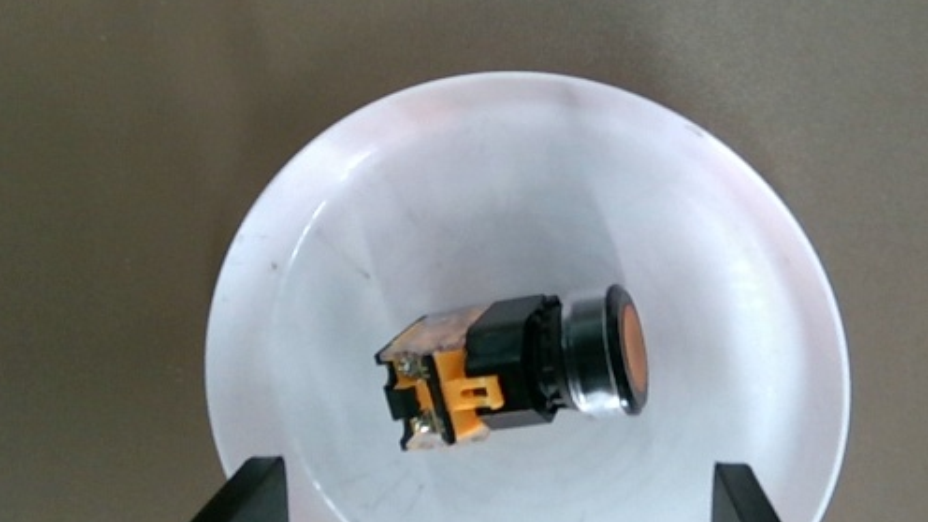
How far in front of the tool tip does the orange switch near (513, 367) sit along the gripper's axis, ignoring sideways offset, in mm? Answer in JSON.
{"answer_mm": 21}
